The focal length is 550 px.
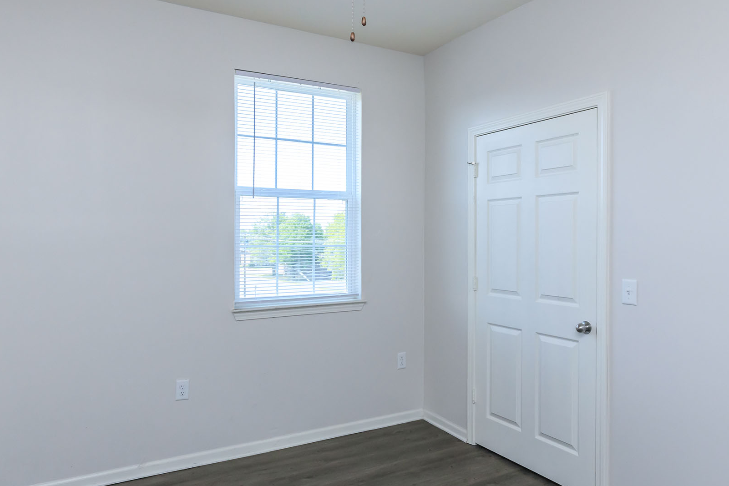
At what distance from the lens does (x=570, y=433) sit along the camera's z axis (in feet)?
9.26

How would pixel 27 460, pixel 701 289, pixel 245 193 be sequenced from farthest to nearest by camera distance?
pixel 245 193 → pixel 27 460 → pixel 701 289

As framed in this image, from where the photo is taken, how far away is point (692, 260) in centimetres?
224

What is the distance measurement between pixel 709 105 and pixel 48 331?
342cm

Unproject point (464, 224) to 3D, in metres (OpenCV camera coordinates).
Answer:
(0.69, -0.13, 3.69)

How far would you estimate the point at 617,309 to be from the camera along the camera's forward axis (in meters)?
2.57

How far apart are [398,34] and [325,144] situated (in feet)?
2.87

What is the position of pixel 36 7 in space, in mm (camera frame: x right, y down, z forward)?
(-1685, -1217, 3139)

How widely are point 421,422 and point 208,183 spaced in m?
2.26

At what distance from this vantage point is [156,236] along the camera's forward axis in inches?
132

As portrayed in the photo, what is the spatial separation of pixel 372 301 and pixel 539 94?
1.82 metres

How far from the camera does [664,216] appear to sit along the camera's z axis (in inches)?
93.2

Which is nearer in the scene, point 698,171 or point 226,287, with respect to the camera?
point 698,171

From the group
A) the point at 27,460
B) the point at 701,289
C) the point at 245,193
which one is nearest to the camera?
the point at 701,289

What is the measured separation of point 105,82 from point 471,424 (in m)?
3.02

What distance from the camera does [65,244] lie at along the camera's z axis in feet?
10.4

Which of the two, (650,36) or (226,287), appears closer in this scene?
(650,36)

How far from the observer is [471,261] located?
3607 mm

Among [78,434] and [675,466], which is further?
[78,434]

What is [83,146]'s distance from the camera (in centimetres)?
322

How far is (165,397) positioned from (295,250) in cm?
119

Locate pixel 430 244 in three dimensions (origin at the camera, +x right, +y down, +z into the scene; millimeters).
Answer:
(502, 12, 4083)

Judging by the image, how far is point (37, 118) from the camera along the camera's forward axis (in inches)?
124
